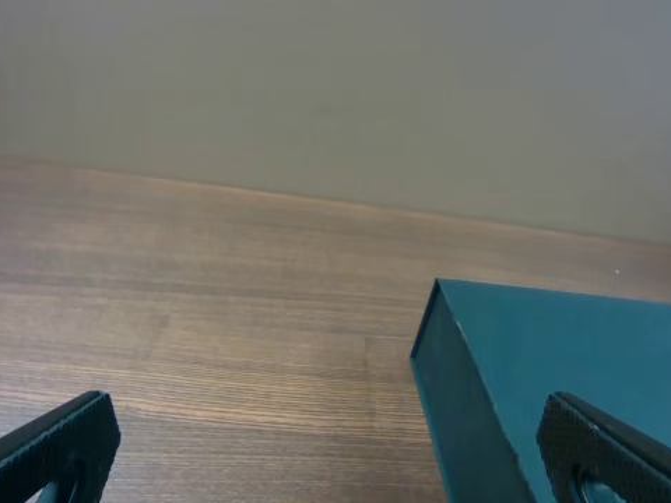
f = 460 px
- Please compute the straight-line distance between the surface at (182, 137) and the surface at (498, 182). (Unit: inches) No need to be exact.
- 17 in
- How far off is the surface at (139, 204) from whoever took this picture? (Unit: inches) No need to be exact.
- 21 in
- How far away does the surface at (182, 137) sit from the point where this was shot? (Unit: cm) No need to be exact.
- 58 cm
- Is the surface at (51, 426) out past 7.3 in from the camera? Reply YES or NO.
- NO
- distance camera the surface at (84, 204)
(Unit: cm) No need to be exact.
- 50 cm
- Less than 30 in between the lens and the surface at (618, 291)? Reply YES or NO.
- YES
